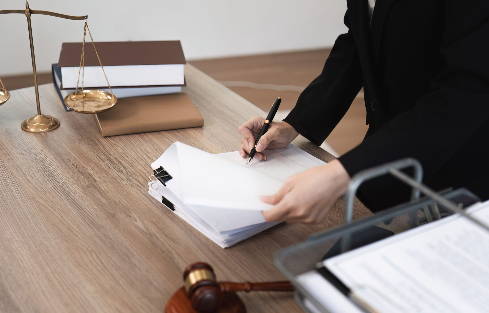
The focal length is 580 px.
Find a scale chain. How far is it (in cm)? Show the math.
Location: (83, 65)
Edges: (76, 105), (85, 18)
Size in pixels = √((85 - 76)² + (105 - 18)²) = 87 px
True size ≈ 17.9 cm
Depth = focal length × true size / size in pixels = 580 × 17.9 / 87 = 119.3 cm
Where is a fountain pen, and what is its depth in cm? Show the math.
Location: (264, 127)
Edges: (245, 165), (279, 98)
Size in pixels = √((279 - 245)² + (165 - 98)²) = 75 px
True size ≈ 14.2 cm
Depth = focal length × true size / size in pixels = 580 × 14.2 / 75 = 109.8 cm
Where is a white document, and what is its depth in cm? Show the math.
Location: (214, 188)
Edges: (151, 195), (324, 163)
Size in pixels = √((324 - 151)² + (195 - 163)²) = 176 px
True size ≈ 27.5 cm
Depth = focal length × true size / size in pixels = 580 × 27.5 / 176 = 90.6 cm
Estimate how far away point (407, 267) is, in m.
0.687
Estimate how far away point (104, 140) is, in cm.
112.9
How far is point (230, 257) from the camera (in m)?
0.866
